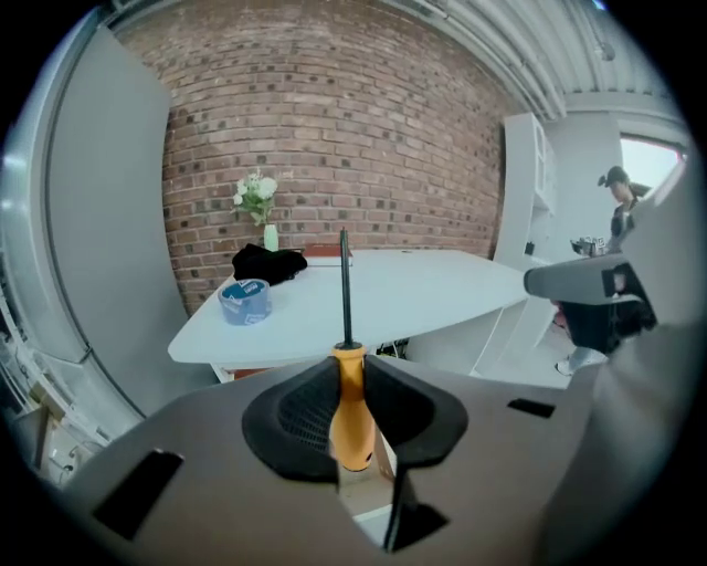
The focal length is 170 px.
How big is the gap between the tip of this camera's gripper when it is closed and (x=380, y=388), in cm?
2.4

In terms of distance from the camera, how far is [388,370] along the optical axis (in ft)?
0.290

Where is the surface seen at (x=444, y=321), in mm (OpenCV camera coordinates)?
(163, 73, 269)

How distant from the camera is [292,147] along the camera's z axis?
554mm

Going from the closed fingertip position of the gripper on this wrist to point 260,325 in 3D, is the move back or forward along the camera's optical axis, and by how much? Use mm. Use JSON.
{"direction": "forward", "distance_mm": 125}

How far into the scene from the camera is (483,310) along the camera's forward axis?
0.303 metres

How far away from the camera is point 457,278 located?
1.630 feet

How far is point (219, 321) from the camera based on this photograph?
23.0cm

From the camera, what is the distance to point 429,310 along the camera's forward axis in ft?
1.004

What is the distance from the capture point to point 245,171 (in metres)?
0.531

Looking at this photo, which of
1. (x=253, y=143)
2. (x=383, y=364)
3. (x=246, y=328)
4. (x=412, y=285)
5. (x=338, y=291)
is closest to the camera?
(x=383, y=364)

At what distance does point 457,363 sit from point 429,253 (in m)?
0.555

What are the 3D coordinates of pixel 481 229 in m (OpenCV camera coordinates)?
(1.000, -0.396, 1.082)

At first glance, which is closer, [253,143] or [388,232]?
[253,143]

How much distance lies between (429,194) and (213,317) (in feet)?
3.450

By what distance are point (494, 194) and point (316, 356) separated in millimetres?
1634

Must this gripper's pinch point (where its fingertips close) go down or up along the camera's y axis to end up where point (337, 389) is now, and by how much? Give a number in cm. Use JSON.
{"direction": "down", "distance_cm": 2.3}

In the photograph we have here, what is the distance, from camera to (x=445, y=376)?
0.239 ft

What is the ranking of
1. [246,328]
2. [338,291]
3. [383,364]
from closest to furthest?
1. [383,364]
2. [246,328]
3. [338,291]

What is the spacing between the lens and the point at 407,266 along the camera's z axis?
0.580 metres

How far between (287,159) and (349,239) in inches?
17.45

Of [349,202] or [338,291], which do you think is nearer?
[338,291]

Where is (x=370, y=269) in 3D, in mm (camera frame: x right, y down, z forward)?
(57, -35, 527)

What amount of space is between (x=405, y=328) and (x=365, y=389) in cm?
16.2

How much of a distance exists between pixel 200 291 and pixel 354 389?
2.909 feet

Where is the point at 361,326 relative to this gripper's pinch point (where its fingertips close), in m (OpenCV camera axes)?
(0.006, 0.019, 0.142)

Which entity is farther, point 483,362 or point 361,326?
point 483,362
